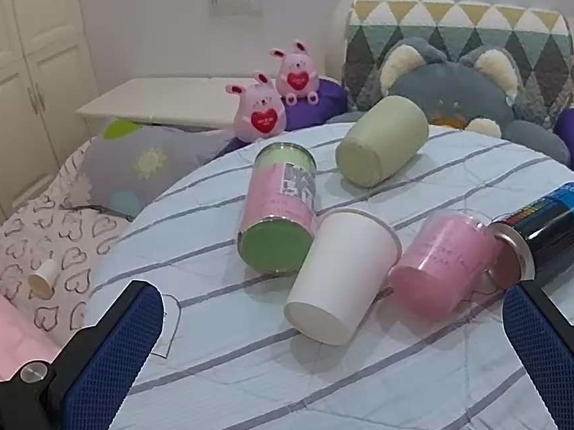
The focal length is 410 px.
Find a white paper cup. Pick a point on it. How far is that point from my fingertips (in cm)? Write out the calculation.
Where the fingertips would meet: at (328, 272), depth ≈ 13.1 cm
White paper cup: at (356, 249), depth ≈ 29.4 cm
Ahead = object depth - fingertip depth = 29.4 - 13.1 = 16.3 cm
Right of the fingertips ≈ 1.9 cm
Down from the fingertips ≈ 2.6 cm
Straight-line distance = sqrt(ahead^2 + right^2 + down^2) = sqrt(16.3^2 + 1.9^2 + 2.6^2) = 16.6 cm
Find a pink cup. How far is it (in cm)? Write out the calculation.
Position in the image: (452, 249)
Opposite edges: (412, 310), (475, 218)
Span in the image = sqrt((475 - 412)^2 + (310 - 218)^2) = 112 px
Actual span ≈ 8.6 cm
Depth = focal length * actual span / span in the image = 410 * 8.6 / 112 = 31.5 cm
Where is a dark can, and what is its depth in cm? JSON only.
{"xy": [552, 231], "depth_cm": 29.0}
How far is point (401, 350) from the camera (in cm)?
27.4
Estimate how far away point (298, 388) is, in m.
0.251
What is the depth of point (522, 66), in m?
1.002
